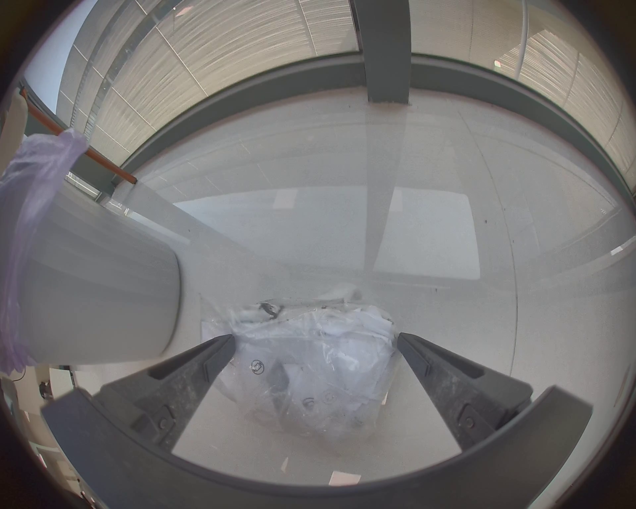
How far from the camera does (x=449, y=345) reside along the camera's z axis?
0.10 metres

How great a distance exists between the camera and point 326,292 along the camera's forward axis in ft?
0.41
